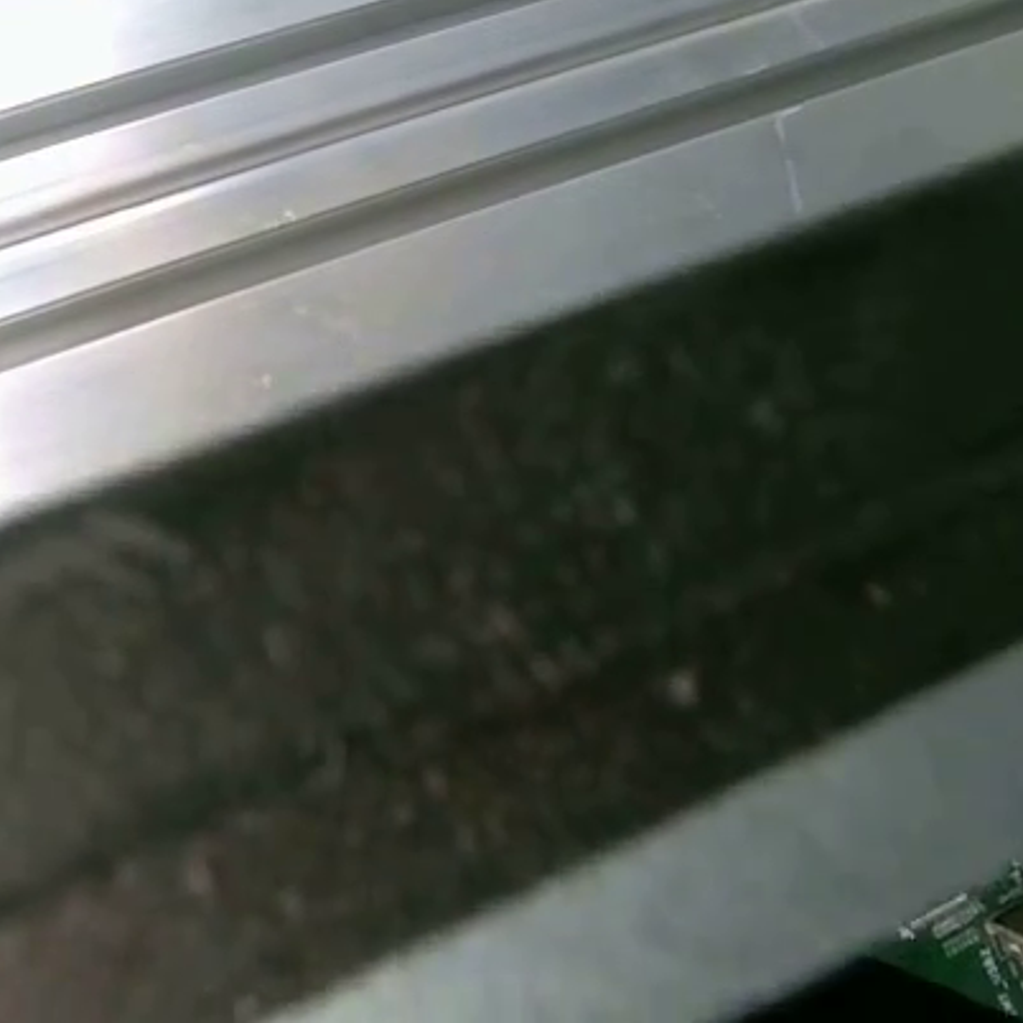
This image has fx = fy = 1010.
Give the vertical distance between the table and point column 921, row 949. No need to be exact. 18mm.
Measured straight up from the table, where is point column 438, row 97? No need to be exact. 0mm.
